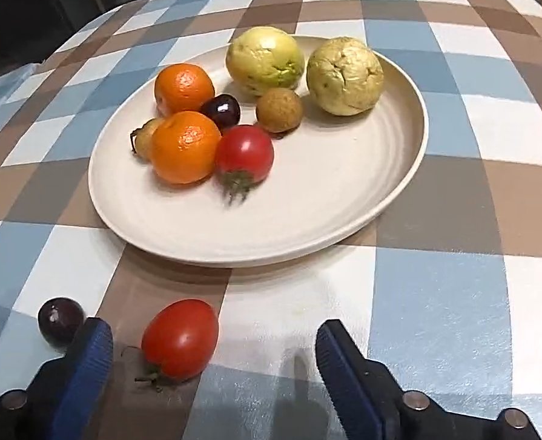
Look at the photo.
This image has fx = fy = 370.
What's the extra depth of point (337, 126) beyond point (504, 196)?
1.8 in
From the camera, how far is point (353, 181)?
7.5 in
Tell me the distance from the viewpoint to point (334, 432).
4.8 in
